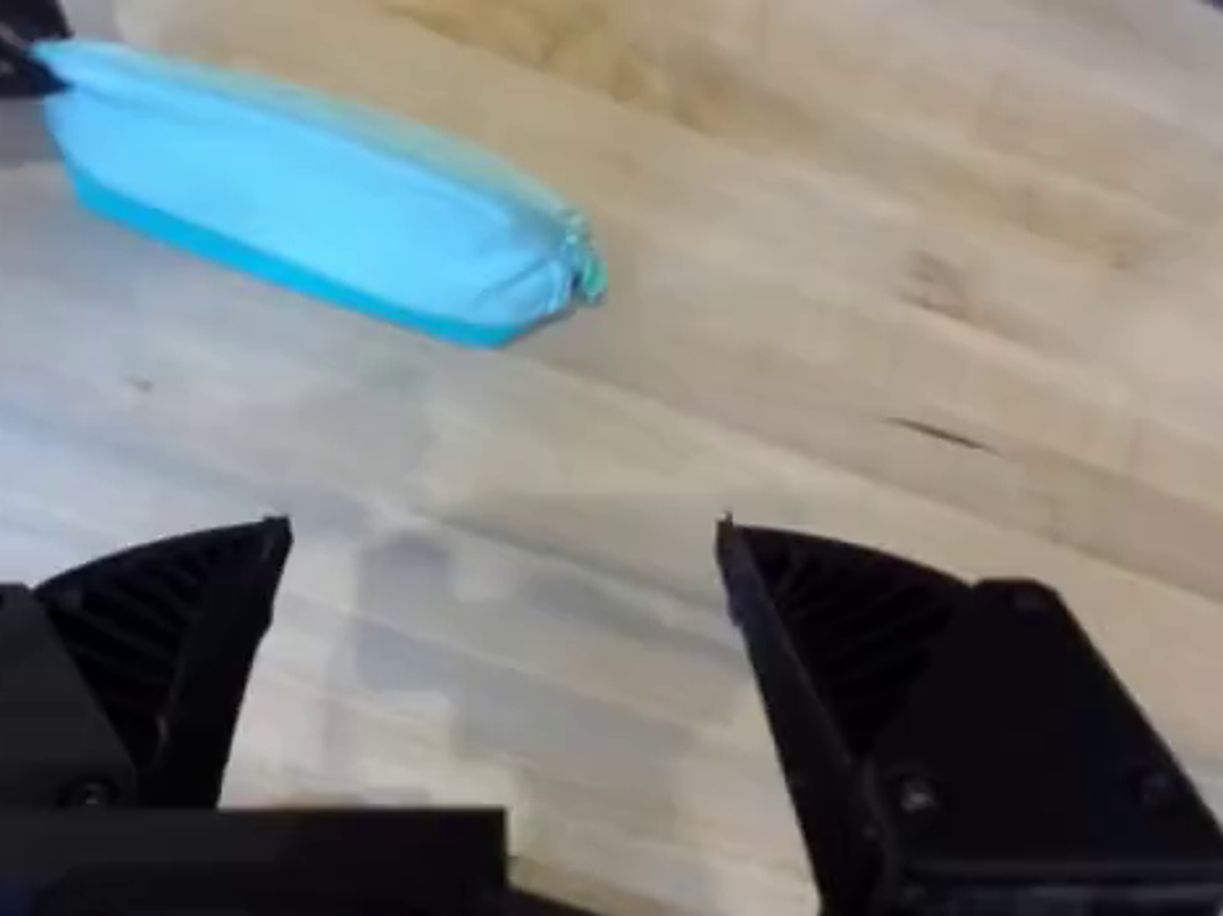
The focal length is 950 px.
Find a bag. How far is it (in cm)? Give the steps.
Pixel: (311, 194)
Edges: (46, 106), (604, 289)
Size in the image = sqrt((604 - 46)^2 + (289 - 106)^2) = 587 px
Real size: about 25.3 cm
Distance = focal length * real size / size in the image = 950 * 25.3 / 587 = 40.9 cm
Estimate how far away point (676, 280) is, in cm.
46.9
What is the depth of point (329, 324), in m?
0.455
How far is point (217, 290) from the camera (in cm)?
45.2
